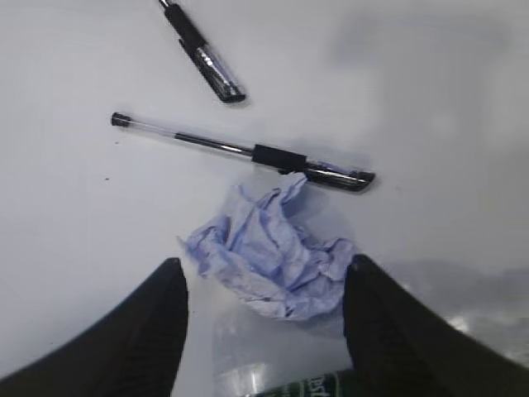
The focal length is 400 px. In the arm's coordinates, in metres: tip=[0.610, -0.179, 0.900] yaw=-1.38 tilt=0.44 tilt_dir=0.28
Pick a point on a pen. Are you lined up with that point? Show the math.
Pen: at (217, 74)
Spot straight below the gripper: (265, 241)
Offset right in the image ≈ -0.028 m
Offset up in the image ≈ 0.088 m
Image right, in the arm's axes = (cos(yaw), sin(yaw)) = (cos(-1.38), sin(-1.38)) = (0.190, -0.982)
Image up, in the arm's axes = (-sin(yaw), cos(yaw)) = (0.982, 0.190)
Move = offset right * image right + offset up * image up = -0.028 * (0.190, -0.982) + 0.088 * (0.982, 0.190) = (0.081, 0.044) m
New position = tip + move = (0.610, -0.179) + (0.081, 0.044) = (0.691, -0.135) m
Distance to move = sqrt(0.081^2 + 0.044^2) = 0.092 m
Lined up (within 0.02 m)? 0.092 >= 0.02, so no
